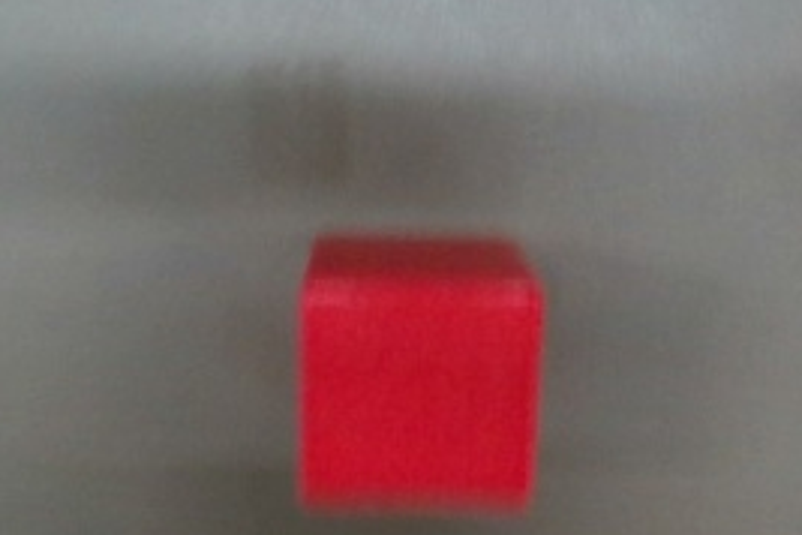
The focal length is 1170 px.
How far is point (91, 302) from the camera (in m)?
0.287
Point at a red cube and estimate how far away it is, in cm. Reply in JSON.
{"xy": [419, 326], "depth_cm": 23.8}
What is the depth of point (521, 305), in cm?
23.7
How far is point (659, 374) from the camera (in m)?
0.296
